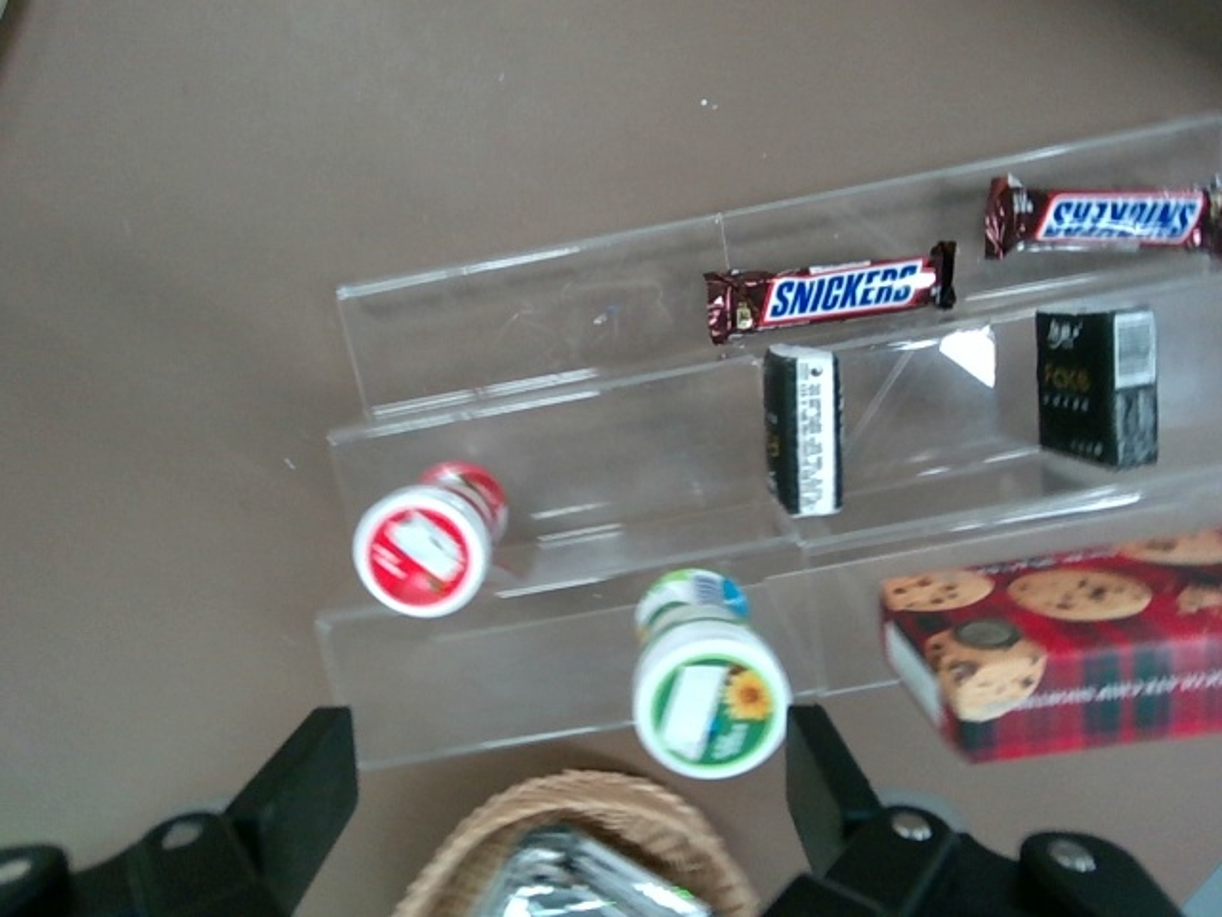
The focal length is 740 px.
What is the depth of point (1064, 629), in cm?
26.7
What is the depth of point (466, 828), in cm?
47.7
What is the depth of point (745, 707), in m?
0.258
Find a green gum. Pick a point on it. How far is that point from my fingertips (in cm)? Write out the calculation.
Where the fingertips would meet: at (573, 712), depth ≈ 15.5 cm
Green gum: at (709, 690), depth ≈ 25.8 cm
Forward = object depth - fingertip depth = 25.8 - 15.5 = 10.3 cm
Right of the fingertips ≈ 4.1 cm
Down from the fingertips ≈ 2.8 cm
Distance = √(forward² + right² + down²) = √(10.3² + 4.1² + 2.8²) = 11.4 cm
